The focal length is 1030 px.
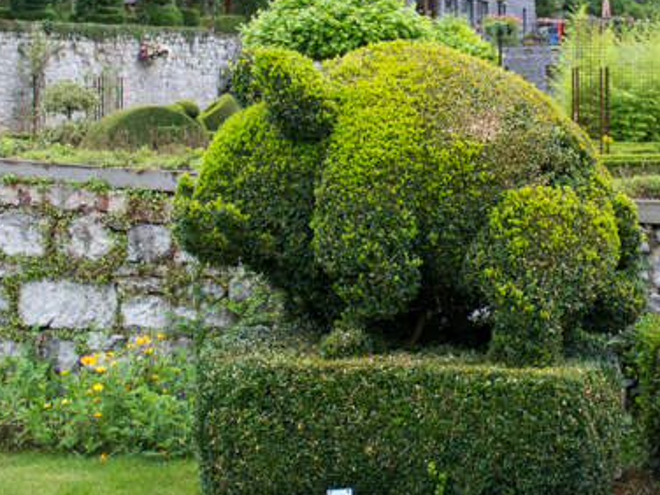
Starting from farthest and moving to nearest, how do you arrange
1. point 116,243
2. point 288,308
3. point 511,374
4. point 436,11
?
point 436,11 → point 116,243 → point 288,308 → point 511,374

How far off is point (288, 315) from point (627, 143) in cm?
1629

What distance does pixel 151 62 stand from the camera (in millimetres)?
28299

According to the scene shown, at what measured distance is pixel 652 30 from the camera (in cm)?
2753

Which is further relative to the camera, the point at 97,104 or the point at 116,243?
the point at 97,104

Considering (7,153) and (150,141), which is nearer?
(7,153)

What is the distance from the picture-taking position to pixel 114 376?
705 cm

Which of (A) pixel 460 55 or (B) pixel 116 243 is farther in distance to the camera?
(B) pixel 116 243

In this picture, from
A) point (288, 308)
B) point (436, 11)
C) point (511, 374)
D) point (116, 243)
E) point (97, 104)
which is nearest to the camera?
point (511, 374)

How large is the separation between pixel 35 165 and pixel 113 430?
2.29 meters

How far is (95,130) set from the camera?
11.8 meters

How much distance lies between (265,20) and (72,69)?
14858 mm

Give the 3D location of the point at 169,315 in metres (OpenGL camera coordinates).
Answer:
(-1.15, -0.49, -7.50)

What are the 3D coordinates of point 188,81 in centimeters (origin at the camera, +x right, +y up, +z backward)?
(-408, 480, -2990)

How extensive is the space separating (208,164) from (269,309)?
2017 millimetres

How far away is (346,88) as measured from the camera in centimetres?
528

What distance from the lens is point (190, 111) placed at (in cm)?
1930

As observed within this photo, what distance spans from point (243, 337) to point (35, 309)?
2.77m

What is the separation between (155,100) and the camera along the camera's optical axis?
28.7 metres

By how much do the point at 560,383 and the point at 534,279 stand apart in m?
0.51

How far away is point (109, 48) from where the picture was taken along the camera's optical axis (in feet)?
87.8

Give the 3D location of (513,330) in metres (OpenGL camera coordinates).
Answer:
(0.89, -0.41, -4.97)

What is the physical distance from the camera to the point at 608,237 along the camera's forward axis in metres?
5.14
